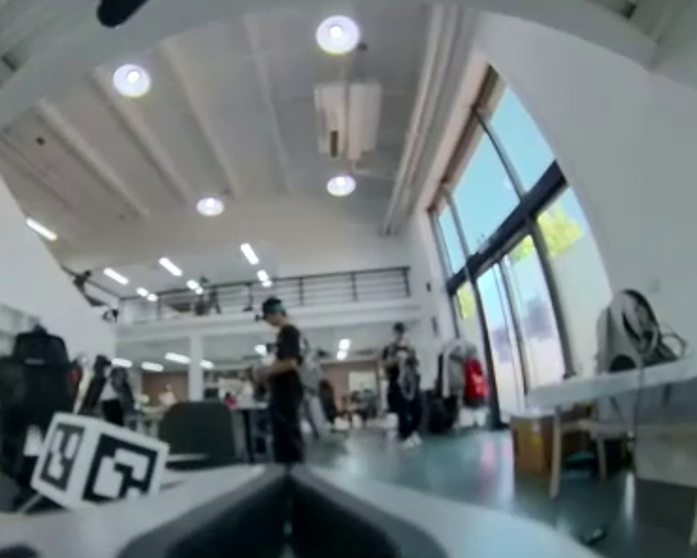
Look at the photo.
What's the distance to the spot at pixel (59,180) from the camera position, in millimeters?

4402 millimeters.

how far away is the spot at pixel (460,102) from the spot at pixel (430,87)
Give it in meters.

0.482 meters.

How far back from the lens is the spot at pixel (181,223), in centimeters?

658.2 centimeters.

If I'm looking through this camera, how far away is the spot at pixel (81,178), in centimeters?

467.2 centimeters.

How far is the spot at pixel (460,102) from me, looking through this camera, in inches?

154.6 inches.

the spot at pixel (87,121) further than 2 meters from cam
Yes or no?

Yes.

